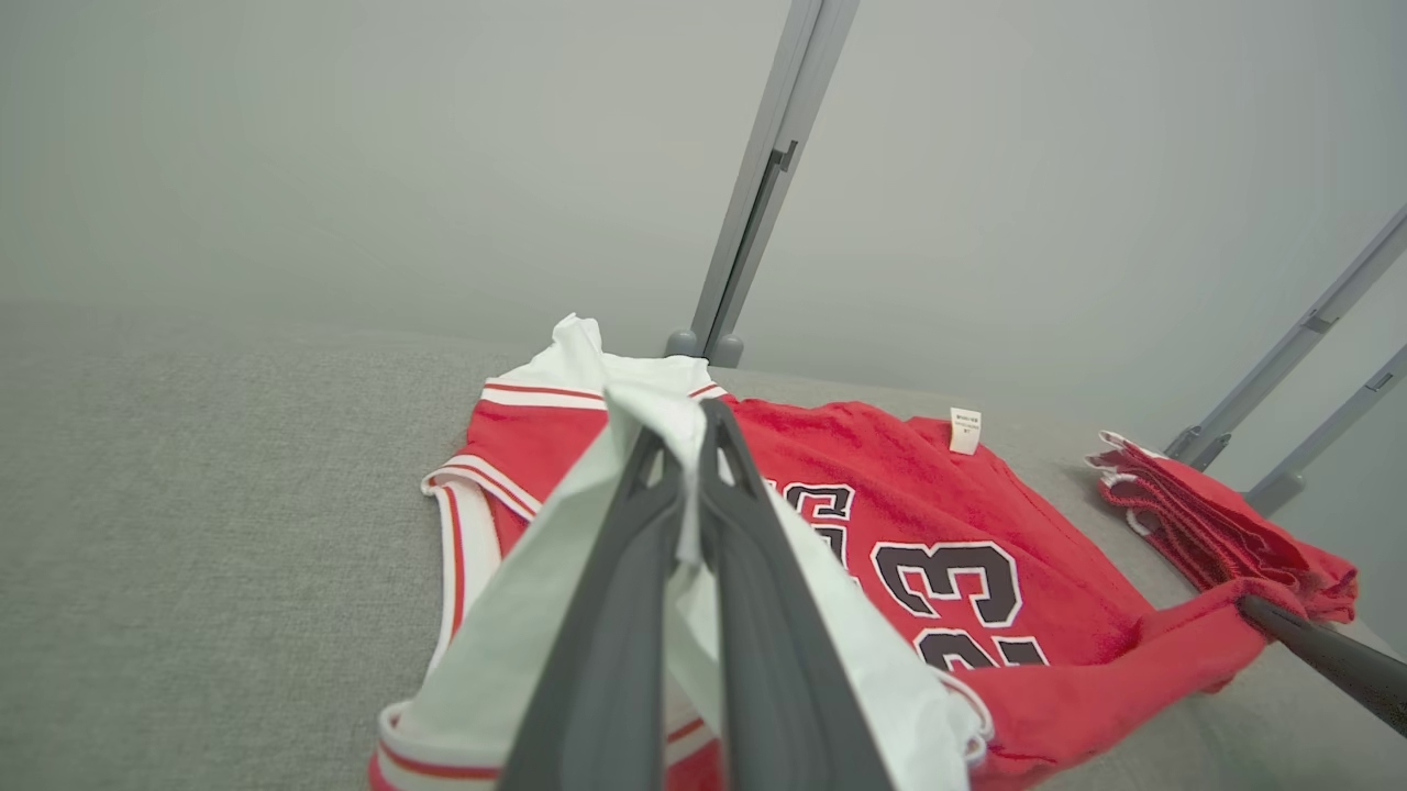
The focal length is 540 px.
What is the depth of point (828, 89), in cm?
59.2
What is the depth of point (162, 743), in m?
0.155
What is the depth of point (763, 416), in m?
0.355
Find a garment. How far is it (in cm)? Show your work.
Position in the image: (1223, 545)
Endpoints: (1192, 581), (1243, 499)
Size in pixels = √((1243 − 1192)² + (581 − 499)²) = 97 px
Actual size ≈ 6.6 cm
Distance from the camera = focal length × actual size ÷ size in pixels = 540 × 6.6 ÷ 97 = 36.7 cm
